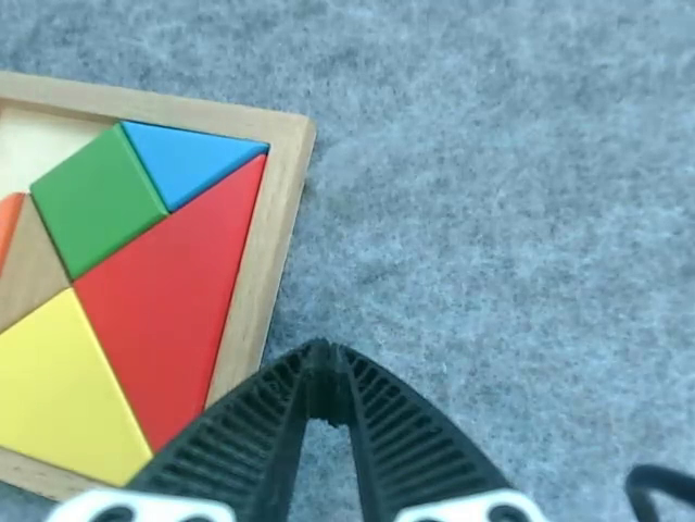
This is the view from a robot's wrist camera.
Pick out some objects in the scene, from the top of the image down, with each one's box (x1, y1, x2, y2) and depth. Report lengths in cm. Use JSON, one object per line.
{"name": "wooden puzzle tray", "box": [0, 71, 315, 499], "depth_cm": 13.9}
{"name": "blue triangle block", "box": [122, 122, 268, 212], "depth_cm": 14.1}
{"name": "green square block", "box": [30, 124, 167, 279], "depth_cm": 14.3}
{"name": "red triangle block", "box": [74, 156, 266, 451], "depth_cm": 13.6}
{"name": "orange block", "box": [0, 192, 25, 275], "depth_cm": 14.8}
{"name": "brown wooden block", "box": [0, 195, 70, 332], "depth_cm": 14.4}
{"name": "yellow triangle block", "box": [0, 289, 152, 485], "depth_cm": 13.6}

